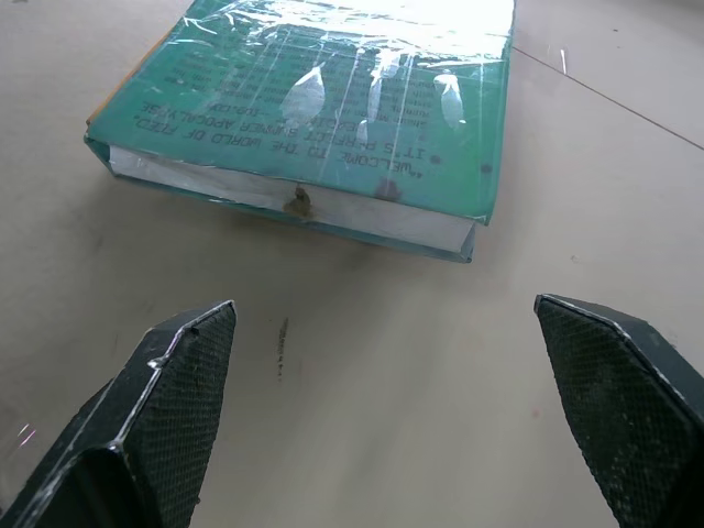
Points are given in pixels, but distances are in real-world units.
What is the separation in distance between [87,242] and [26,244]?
0.024 metres

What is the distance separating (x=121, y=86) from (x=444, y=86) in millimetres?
138

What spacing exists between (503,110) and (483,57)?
35 millimetres

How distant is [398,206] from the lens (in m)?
0.158

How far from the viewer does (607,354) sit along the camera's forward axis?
0.073 meters

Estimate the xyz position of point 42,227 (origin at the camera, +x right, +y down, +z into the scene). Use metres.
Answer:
(-0.130, -0.016, 0.184)

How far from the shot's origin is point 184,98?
0.593 ft

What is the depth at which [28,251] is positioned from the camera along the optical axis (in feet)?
0.582

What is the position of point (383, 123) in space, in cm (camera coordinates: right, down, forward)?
(1.5, -5.7, 17.5)

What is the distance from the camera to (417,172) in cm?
16.3

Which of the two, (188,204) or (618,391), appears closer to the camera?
(618,391)

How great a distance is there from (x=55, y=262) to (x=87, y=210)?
27mm

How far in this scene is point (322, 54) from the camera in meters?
0.198

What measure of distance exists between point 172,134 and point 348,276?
9.0cm

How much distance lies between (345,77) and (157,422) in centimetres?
16.7

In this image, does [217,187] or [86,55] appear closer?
[217,187]

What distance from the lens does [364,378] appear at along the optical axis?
0.520ft

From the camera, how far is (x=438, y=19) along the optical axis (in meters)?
0.217

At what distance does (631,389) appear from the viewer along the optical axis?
6.7 cm

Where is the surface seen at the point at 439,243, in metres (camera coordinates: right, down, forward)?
(0.036, -0.008, 0.170)

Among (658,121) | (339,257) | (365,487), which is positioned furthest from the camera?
(658,121)

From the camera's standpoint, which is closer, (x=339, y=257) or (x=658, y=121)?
(x=339, y=257)

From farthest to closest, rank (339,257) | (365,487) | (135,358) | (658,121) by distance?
(658,121)
(339,257)
(365,487)
(135,358)
